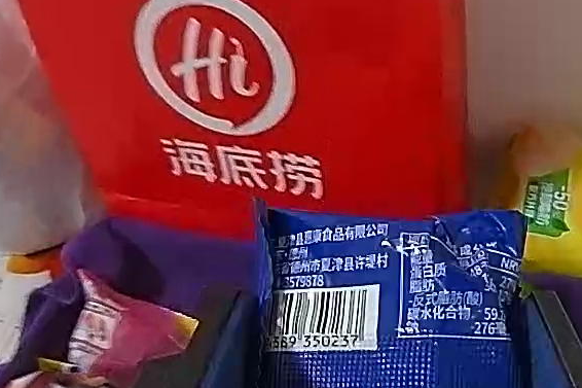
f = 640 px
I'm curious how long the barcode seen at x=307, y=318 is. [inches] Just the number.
0.8

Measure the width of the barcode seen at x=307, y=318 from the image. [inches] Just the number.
0.5

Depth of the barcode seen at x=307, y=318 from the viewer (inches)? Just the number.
4.4

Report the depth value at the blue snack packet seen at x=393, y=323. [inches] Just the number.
4.3

